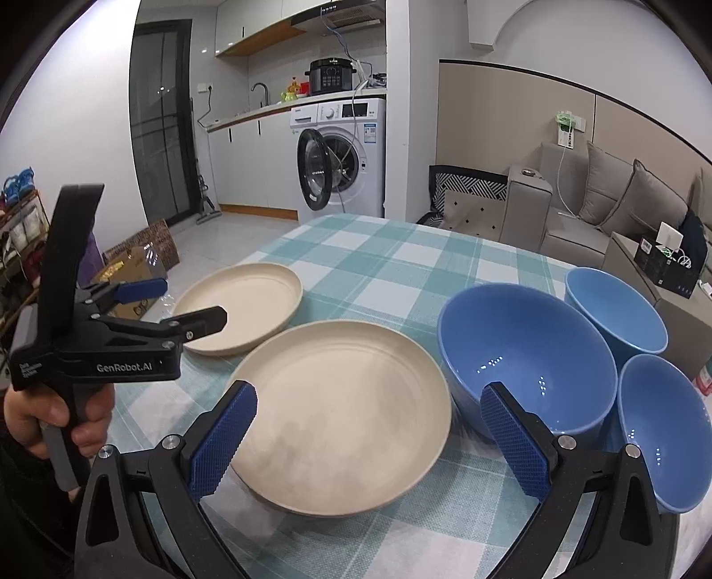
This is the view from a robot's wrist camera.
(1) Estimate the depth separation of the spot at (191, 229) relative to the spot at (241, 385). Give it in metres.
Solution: 1.92 m
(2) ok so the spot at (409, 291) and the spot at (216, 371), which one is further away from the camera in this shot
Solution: the spot at (409, 291)
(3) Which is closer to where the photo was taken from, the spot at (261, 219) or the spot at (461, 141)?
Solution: the spot at (461, 141)
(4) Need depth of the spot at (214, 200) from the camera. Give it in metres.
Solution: 2.23 m
